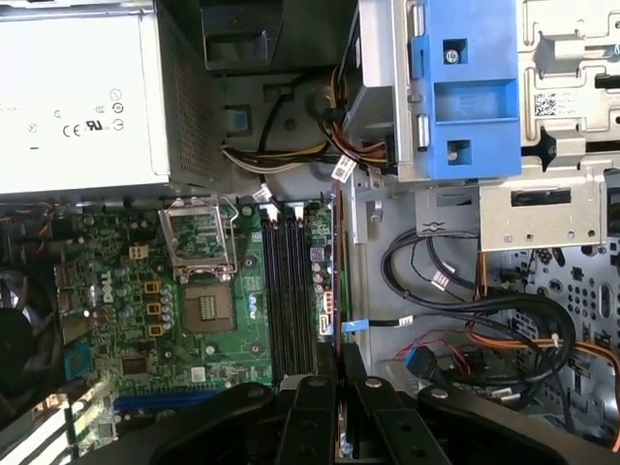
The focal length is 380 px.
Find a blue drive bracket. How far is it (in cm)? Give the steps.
Position in the image: (463, 60)
Endpoints: (414, 91), (517, 86)
Size in the image = sqrt((517 - 414)**2 + (91 - 86)**2) = 103 px
Actual size ~ 4.5 cm
Depth = focal length * actual size / size in the image = 380 * 4.5 / 103 = 16.6 cm
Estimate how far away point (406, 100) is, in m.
0.17
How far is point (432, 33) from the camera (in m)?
0.16
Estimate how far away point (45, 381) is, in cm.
25.8
